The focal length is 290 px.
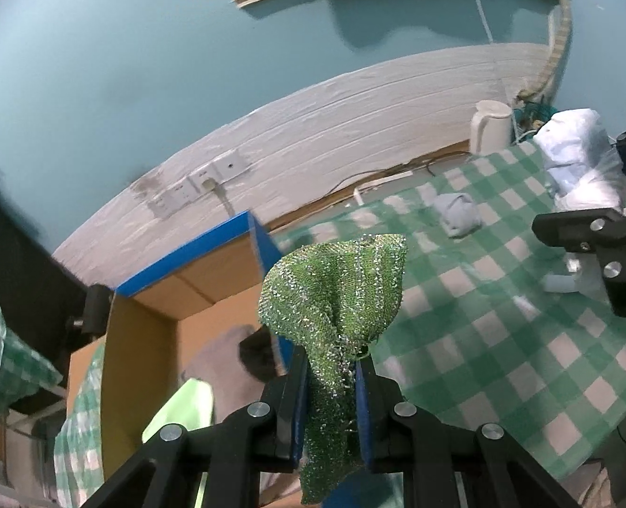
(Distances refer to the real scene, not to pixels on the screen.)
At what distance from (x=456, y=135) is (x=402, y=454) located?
1.114m

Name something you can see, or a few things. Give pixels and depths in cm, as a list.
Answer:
- green cloth [335,291]: 12.2 cm

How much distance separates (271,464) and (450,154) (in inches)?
44.17

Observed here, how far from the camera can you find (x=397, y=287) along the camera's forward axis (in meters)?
0.120

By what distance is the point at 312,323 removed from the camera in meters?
0.110

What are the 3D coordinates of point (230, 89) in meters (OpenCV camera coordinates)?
(-0.221, -0.440, 0.660)

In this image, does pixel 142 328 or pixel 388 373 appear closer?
pixel 388 373

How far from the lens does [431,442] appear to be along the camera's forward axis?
0.058 metres

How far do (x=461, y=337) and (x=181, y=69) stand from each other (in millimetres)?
810

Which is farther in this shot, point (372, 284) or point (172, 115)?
point (172, 115)

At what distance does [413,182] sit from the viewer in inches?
37.38

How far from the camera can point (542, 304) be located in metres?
0.247

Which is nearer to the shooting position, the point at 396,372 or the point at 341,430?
the point at 341,430

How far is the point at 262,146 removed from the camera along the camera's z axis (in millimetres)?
805

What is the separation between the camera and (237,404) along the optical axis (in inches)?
9.04

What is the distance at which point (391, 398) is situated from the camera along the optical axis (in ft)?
0.265

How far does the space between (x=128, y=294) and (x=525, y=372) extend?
1.576 ft

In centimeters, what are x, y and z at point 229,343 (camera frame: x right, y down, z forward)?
(-9.7, 10.0, 30.8)
